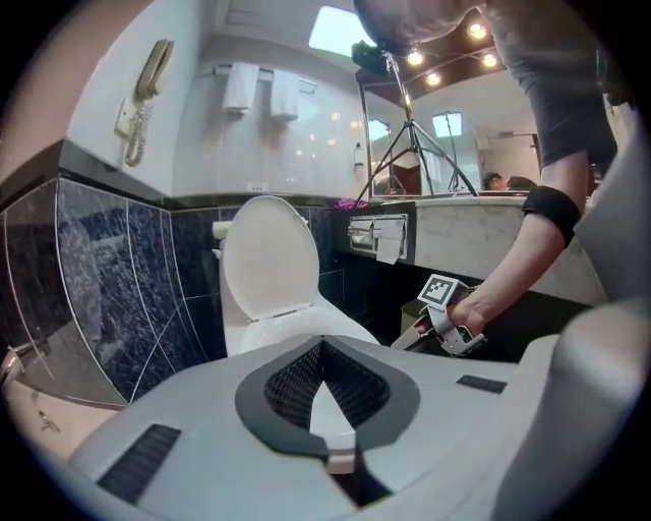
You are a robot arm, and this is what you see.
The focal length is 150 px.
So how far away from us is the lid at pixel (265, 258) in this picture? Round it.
About 54 cm.
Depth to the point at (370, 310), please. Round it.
About 124 cm.
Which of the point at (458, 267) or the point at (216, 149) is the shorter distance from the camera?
The point at (458, 267).
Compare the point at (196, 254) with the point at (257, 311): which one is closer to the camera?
The point at (257, 311).
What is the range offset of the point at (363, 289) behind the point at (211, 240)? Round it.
About 54 cm.
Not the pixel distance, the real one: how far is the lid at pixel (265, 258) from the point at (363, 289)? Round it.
About 84 cm.
